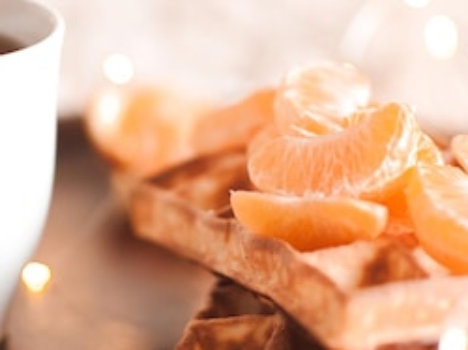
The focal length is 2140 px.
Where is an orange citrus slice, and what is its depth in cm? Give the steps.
Position in the image: (341, 156)
Edge pixels: (249, 176), (420, 141)
Size in pixels = sqrt((420 - 249)**2 + (176 - 141)**2) = 175 px
Physical size ~ 4.6 cm
Depth = focal length * physical size / size in pixels = 2140 * 4.6 / 175 = 56.3 cm
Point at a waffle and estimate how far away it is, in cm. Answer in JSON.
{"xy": [365, 274], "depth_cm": 55.7}
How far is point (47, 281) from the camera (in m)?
0.662
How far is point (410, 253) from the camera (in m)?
0.561
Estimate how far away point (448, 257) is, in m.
0.560
